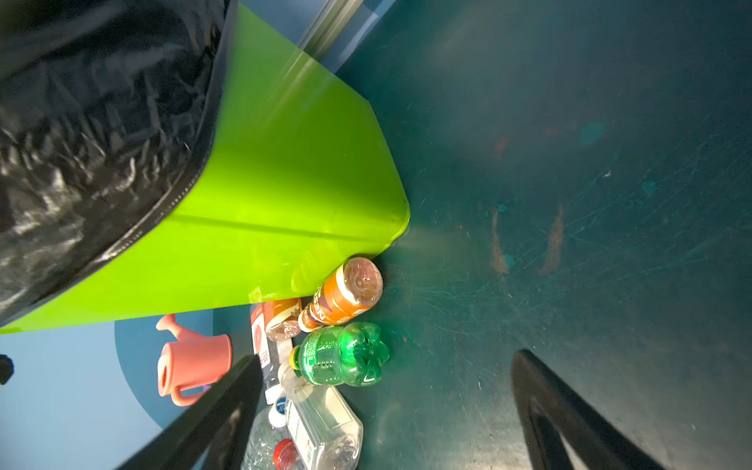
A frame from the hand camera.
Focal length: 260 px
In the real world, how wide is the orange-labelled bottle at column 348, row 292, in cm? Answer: about 5.1 centimetres
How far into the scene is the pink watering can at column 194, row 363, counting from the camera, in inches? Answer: about 22.0 inches
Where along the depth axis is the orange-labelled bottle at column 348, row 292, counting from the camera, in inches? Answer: about 11.3 inches
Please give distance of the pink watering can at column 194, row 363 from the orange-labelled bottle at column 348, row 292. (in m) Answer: about 0.496 metres
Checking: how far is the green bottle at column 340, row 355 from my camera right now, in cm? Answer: about 28.4 centimetres
